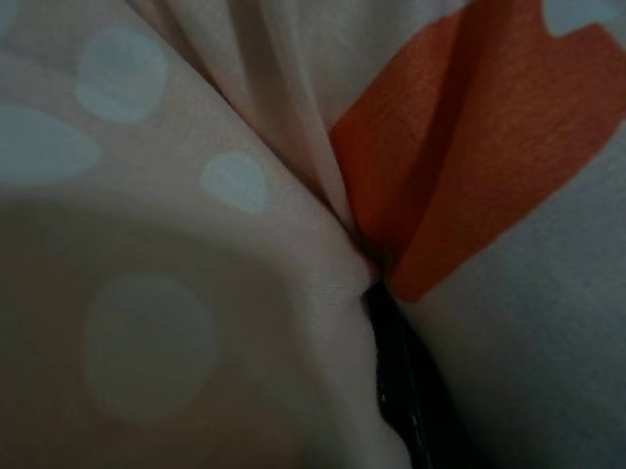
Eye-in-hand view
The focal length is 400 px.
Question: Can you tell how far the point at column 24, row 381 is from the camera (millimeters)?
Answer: 60

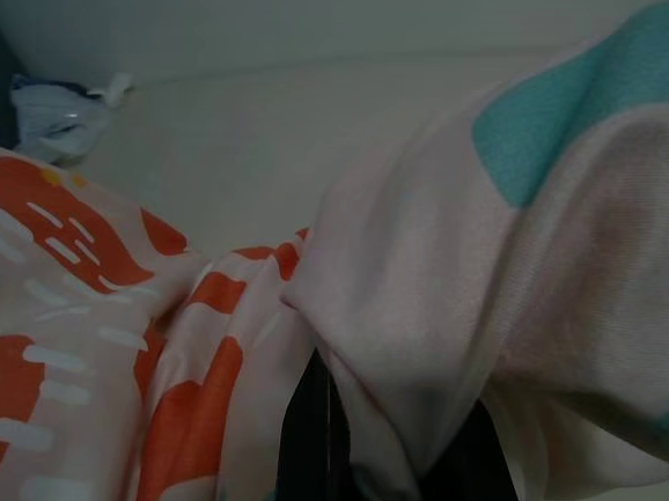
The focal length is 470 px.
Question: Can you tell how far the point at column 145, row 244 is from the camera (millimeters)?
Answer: 193

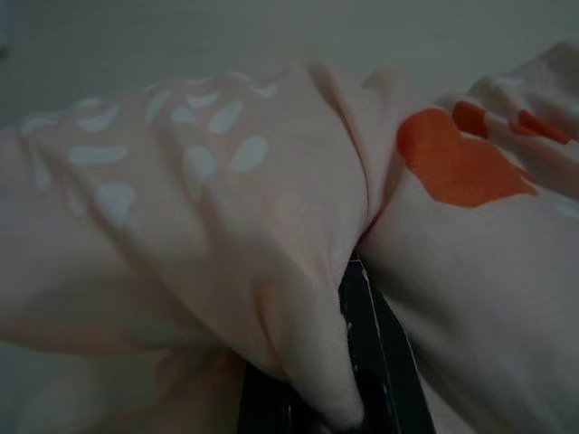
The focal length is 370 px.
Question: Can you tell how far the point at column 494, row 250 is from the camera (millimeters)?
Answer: 82

